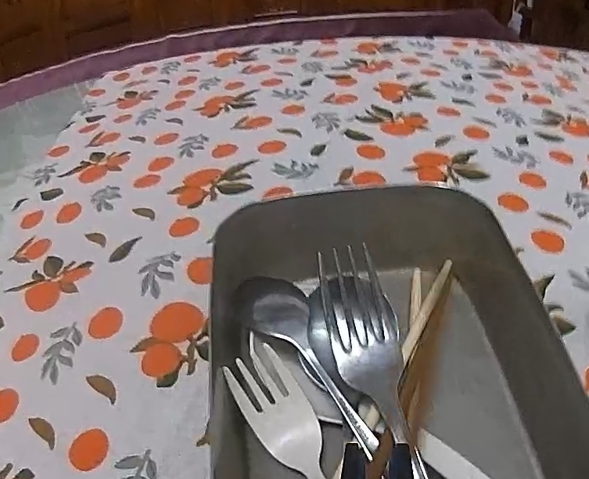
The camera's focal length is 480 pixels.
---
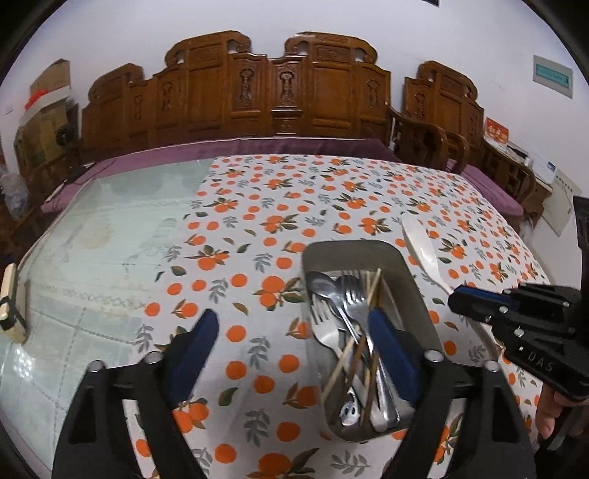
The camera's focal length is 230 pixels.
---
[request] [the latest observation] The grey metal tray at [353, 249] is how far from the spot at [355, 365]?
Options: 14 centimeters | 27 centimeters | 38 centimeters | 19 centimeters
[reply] 14 centimeters
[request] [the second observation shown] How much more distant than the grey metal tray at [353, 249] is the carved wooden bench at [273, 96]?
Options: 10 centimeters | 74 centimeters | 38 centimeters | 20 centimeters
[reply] 74 centimeters
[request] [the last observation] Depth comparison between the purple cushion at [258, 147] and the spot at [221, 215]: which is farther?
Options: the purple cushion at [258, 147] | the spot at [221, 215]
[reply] the purple cushion at [258, 147]
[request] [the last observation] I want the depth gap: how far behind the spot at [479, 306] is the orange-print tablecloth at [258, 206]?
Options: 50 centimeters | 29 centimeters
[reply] 29 centimeters
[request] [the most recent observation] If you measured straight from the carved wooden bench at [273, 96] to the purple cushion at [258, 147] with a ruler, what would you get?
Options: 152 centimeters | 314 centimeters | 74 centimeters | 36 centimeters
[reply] 36 centimeters
